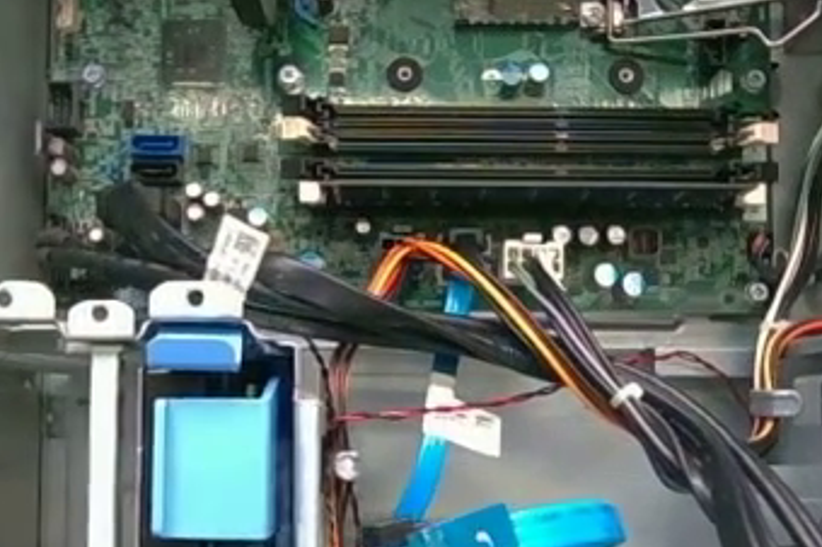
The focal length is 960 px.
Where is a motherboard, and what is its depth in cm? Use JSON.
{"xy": [342, 3], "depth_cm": 32.4}
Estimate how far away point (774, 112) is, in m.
0.33
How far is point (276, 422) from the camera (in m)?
0.19
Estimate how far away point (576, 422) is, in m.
0.34
